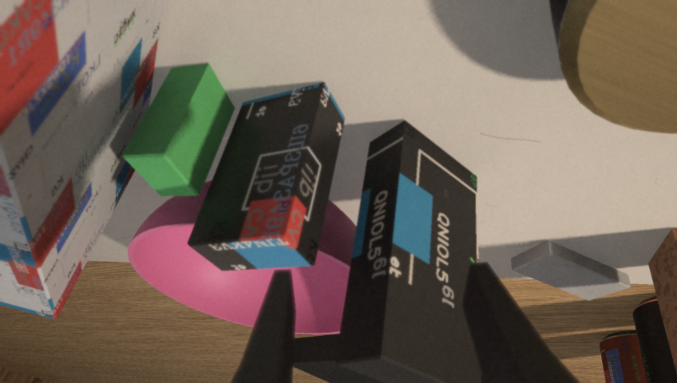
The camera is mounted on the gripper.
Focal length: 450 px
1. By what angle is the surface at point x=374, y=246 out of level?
90 degrees
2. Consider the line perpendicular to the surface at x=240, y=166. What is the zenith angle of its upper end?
90 degrees
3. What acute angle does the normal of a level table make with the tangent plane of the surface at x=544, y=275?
90 degrees
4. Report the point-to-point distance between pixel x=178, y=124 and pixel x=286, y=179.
2 inches
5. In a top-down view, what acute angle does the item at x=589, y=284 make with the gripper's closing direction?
26 degrees
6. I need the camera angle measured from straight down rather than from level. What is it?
56 degrees
